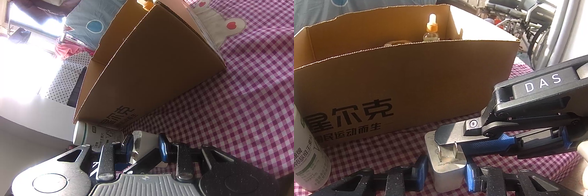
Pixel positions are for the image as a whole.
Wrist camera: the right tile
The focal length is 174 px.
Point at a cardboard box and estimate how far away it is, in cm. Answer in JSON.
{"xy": [404, 74], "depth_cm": 14.8}
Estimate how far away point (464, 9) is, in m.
1.017
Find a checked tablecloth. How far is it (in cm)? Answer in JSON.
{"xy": [399, 141], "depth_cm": 18.6}
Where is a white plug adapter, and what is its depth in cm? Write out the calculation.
Location: (447, 162)
Opposite edges: (430, 163), (465, 158)
Apparent span = sqrt((465 - 430)^2 + (163 - 158)^2) = 35 px
Real span ≈ 2.5 cm
Distance = focal length * real span / apparent span = 174 * 2.5 / 35 = 12.4 cm
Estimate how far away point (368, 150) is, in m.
0.172
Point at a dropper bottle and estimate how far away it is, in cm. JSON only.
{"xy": [432, 28], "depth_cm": 26.9}
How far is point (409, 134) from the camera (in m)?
0.194
